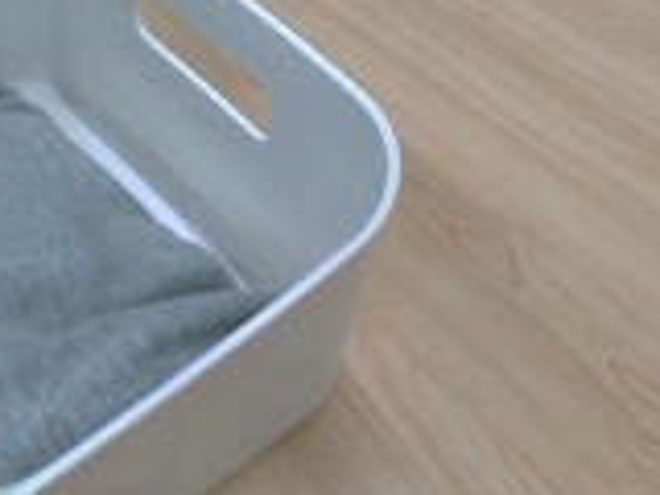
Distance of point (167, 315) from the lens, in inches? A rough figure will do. It's 10 in away.
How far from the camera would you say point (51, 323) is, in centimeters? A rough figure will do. The camera is 24 cm from point (51, 323).
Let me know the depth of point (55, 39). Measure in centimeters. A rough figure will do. Roughly 33 cm from the viewpoint.
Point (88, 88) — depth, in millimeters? 334 mm.
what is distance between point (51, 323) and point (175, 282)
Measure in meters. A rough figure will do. They're about 0.04 m apart.
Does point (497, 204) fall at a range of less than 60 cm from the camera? yes
